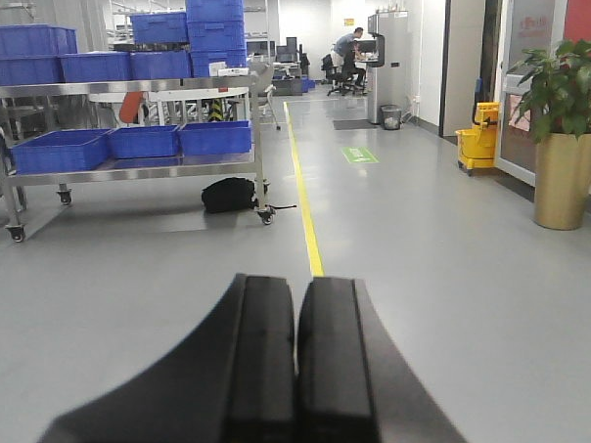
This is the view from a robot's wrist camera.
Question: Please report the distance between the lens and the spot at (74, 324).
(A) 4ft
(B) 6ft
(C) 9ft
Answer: (B)

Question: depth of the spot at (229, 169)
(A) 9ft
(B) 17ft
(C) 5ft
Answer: (A)

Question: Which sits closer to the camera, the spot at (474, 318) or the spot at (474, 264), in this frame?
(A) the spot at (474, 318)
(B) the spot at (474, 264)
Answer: (A)

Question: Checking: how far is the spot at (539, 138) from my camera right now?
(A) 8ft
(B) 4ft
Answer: (A)

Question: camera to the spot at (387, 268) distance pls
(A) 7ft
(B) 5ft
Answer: (A)

